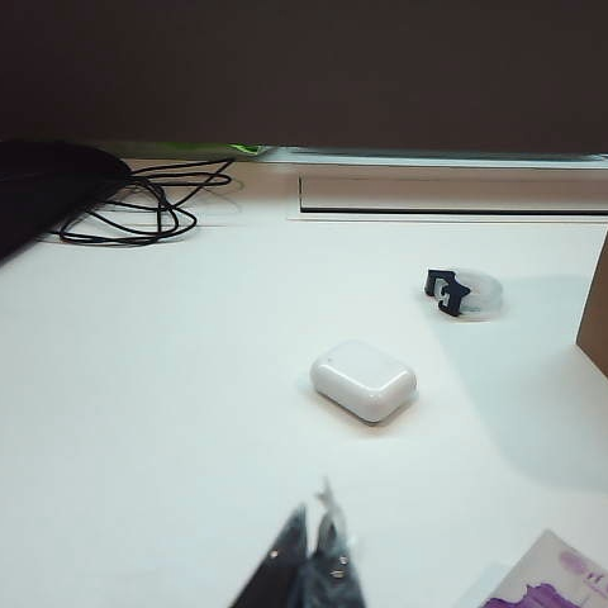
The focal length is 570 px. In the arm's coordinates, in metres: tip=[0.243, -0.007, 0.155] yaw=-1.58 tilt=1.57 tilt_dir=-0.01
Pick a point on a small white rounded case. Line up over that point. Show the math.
Small white rounded case: pixel (365, 381)
Spot straight below the gripper: below the image
Offset right in the image ≈ 0.009 m
Offset up in the image ≈ 0.186 m
Image right, in the arm's axes = (cos(yaw), sin(yaw)) = (cos(-1.58), sin(-1.58)) = (-0.009, -1.000)
Image up, in the arm's axes = (-sin(yaw), cos(yaw)) = (1.000, -0.009)
Move = offset right * image right + offset up * image up = 0.009 * (-0.009, -1.000) + 0.186 * (1.000, -0.009) = (0.186, -0.011) m
Target = tip + move = (0.243, -0.007) + (0.186, -0.011) = (0.429, -0.018) m
Distance to move = sqrt(0.186^2 + (-0.011)^2) = 0.186 m
Lined up to begin with (within 0.02 m)? 0.186 >= 0.02, so no
